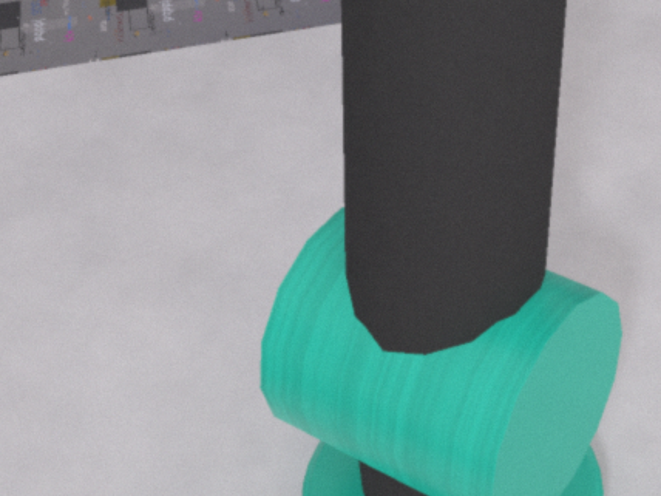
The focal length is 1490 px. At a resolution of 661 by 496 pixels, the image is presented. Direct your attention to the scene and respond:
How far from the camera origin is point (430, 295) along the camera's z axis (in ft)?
1.477

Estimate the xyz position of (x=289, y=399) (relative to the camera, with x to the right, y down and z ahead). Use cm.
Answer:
(-1.4, 5.0, 49.9)

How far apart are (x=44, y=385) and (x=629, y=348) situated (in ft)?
0.833

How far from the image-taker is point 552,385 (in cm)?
46.9

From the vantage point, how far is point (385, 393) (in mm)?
472

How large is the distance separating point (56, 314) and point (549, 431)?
285mm

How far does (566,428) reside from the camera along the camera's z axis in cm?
49.4

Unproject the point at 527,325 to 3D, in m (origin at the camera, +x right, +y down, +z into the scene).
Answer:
(0.061, 0.024, 0.458)

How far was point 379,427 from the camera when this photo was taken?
478 millimetres

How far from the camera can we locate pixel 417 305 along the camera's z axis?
0.454 meters

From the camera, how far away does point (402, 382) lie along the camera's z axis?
18.44 inches

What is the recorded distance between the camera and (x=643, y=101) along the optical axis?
762 millimetres

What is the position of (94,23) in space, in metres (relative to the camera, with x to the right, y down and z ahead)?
(-0.396, -0.376, 2.499)

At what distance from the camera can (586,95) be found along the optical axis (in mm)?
771
